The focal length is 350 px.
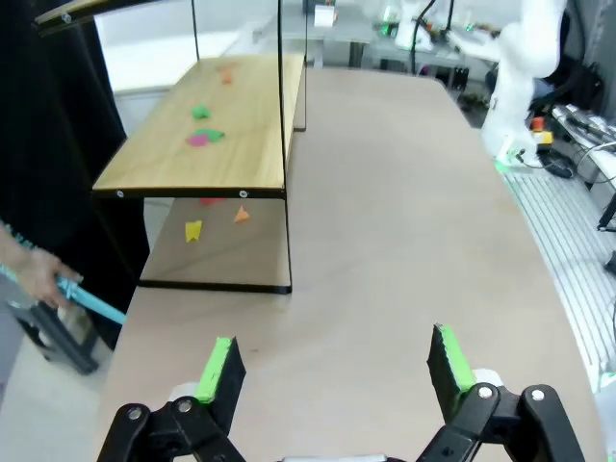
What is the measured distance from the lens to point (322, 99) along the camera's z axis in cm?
81.3

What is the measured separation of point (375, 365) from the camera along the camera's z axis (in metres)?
0.360

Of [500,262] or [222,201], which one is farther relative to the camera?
[222,201]

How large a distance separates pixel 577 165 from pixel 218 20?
9.489 ft

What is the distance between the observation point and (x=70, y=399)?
40.58 inches

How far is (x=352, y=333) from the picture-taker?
1.268 feet

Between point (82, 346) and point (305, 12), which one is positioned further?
point (305, 12)

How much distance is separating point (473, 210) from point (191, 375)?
49.0 centimetres

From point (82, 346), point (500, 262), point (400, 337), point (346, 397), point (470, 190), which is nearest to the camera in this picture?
point (346, 397)

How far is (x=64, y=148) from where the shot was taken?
0.447 meters

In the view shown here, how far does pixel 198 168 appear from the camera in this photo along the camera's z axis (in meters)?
0.322

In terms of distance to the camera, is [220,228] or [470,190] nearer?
[220,228]

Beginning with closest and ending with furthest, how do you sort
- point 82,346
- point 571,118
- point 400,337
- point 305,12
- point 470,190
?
1. point 400,337
2. point 470,190
3. point 571,118
4. point 82,346
5. point 305,12

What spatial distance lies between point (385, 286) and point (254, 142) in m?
0.236

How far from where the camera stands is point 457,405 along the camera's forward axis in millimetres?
94

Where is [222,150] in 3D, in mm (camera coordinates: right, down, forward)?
(-91, -89, 345)

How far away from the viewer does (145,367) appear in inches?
13.49

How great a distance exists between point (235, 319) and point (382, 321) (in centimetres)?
17.3

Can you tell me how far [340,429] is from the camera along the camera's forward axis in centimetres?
30.9

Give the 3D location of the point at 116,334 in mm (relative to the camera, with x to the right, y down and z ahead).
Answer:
(-486, 245, 759)

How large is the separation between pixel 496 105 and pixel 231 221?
79.2 cm

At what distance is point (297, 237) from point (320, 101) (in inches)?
17.90

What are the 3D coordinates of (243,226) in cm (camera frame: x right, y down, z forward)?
(-9.9, -1.5, 50.1)
